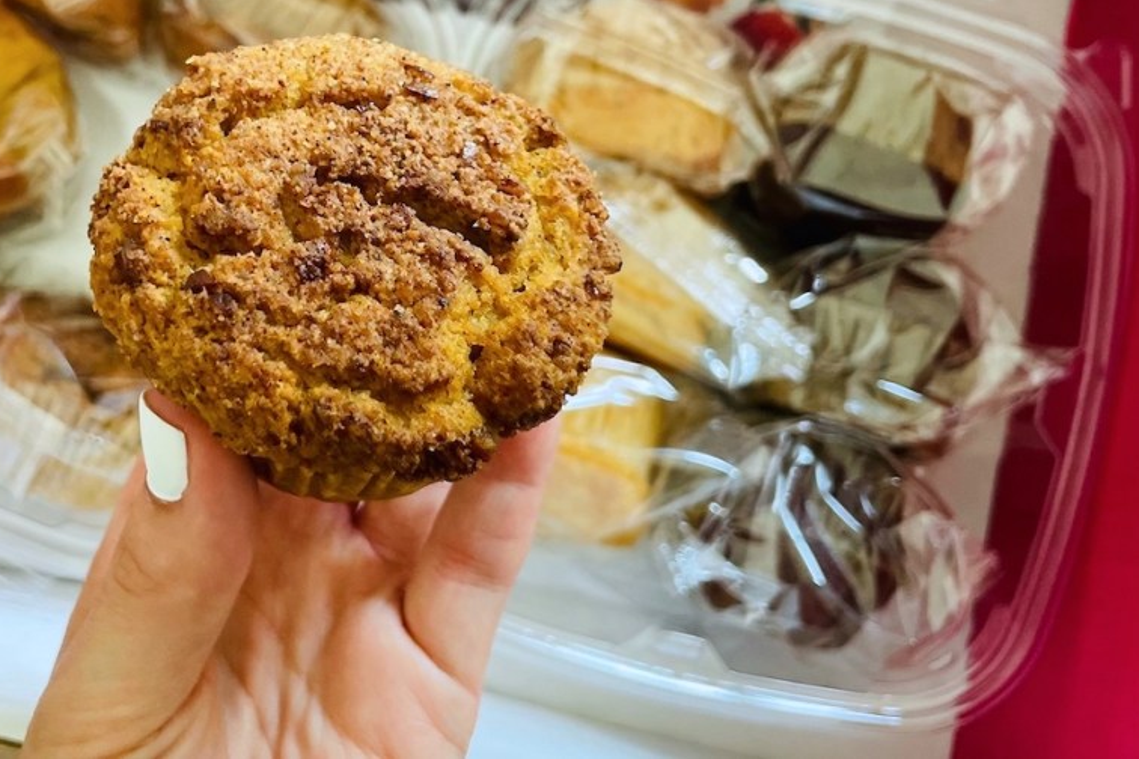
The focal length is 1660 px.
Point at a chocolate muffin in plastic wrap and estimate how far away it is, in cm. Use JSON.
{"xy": [818, 544], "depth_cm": 46.2}
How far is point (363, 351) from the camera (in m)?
0.323
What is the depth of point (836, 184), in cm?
46.2
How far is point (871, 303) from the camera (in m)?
0.468
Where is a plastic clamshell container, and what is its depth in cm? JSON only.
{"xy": [1035, 443], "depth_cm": 48.8}
